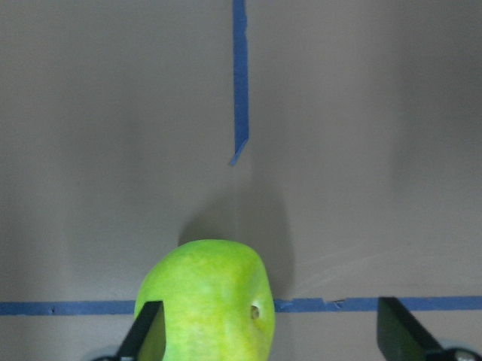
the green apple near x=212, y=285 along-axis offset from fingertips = 1 in
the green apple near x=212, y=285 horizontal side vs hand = left
